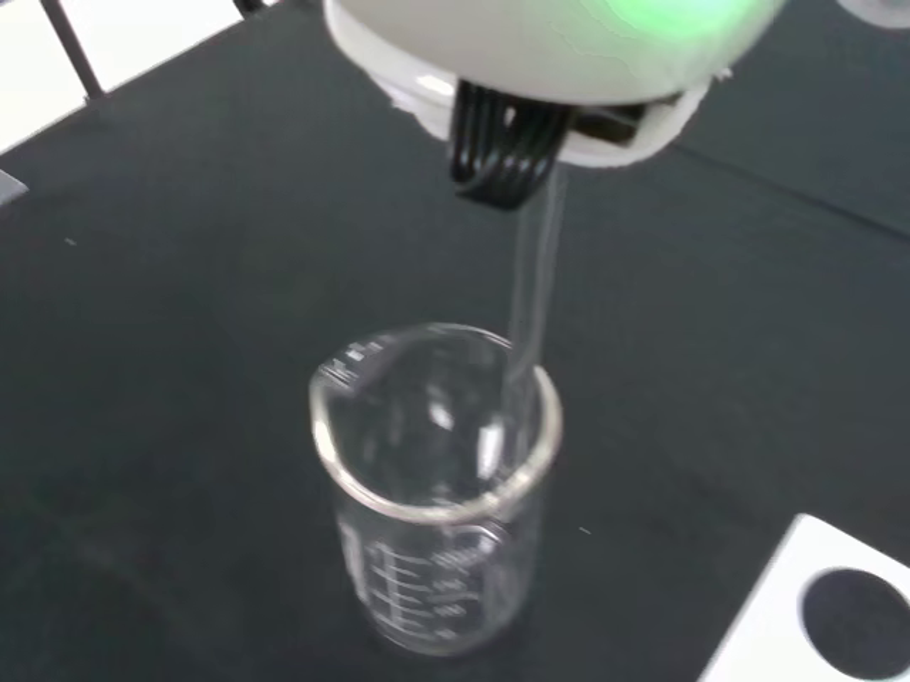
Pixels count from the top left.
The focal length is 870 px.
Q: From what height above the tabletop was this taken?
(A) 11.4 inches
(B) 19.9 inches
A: A
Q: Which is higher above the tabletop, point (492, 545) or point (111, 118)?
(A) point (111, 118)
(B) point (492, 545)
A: B
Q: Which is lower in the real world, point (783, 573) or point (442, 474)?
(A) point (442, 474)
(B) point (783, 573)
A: A
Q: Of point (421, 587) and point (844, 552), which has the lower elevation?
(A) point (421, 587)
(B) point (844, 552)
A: A
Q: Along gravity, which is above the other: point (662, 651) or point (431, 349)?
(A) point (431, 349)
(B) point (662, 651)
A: A
